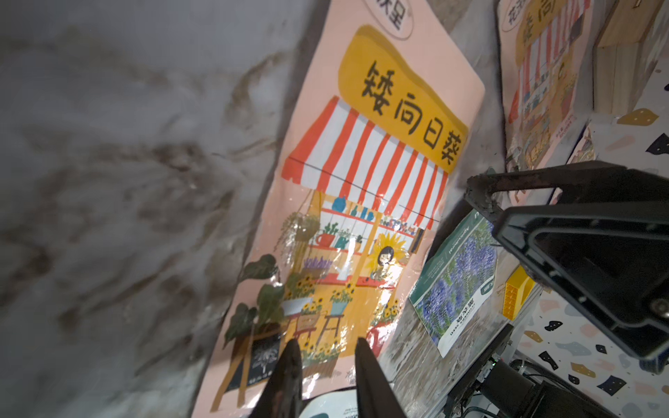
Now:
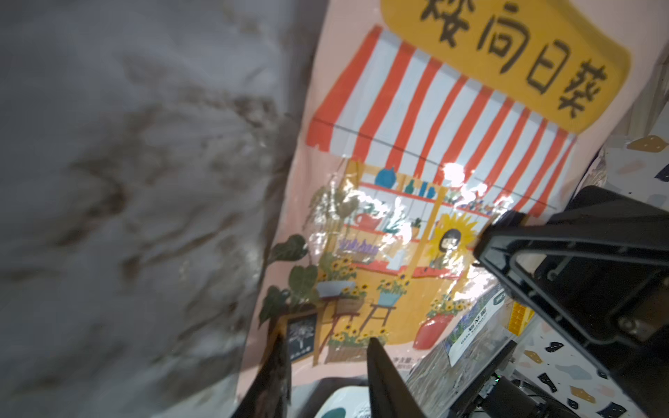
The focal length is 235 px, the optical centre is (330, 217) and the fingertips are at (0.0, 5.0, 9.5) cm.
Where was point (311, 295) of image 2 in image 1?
[277, 314]
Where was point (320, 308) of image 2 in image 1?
[284, 327]
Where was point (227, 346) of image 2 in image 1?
[188, 374]
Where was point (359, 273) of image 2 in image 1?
[317, 288]
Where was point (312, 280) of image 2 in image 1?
[279, 298]
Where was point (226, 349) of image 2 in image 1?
[188, 377]
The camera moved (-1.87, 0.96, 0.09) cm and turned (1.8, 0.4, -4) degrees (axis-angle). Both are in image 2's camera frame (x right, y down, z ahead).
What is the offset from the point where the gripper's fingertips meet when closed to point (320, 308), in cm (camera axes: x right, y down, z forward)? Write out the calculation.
In image 1: (284, 327)
Lens distortion: small
Corrected for the turn = (284, 327) rotated by (-1.8, -0.4, 4) degrees = (274, 333)
Shift in x = 274 - 320 = -46 px
Pixels from centre = 274 - 330 = -56 px
Depth = (focal length · move right - pixels from centre · move ahead) / shift = (235 · (-1.87) - (-56) · 0.09) / (-46) = (-439.45 - (-5.04)) / (-46) = -434.41 / (-46) = 9.4 cm
Right of the camera ≈ -0.4 cm
Down from the camera ≈ 3.4 cm
From the fingertips = (right, down, depth) - fingertips = (-0.4, 3.4, 9.4) - (0.0, 5.0, 9.5) = (-0.4, -1.6, -0.1) cm
Between the fingers? maybe
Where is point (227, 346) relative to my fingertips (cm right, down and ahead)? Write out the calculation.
In image 1: (188, 374)
Lens distortion: small
Corrected for the turn = (188, 374) rotated by (-1.8, -0.4, 4) degrees = (172, 375)
Shift in x = 172 - 227 = -55 px
Pixels from centre = 172 - 330 = -158 px
Depth = (focal length · move right - pixels from centre · move ahead) / shift = (235 · (-1.87) - (-158) · 0.09) / (-55) = (-439.45 - (-14.22)) / (-55) = -425.23 / (-55) = 7.7 cm
Right of the camera ≈ -3.4 cm
Down from the camera ≈ 4.0 cm
From the fingertips = (right, down, depth) - fingertips = (-3.4, 4.0, 7.7) - (0.0, 5.0, 9.5) = (-3.4, -1.0, -1.8) cm
Between the fingers? maybe
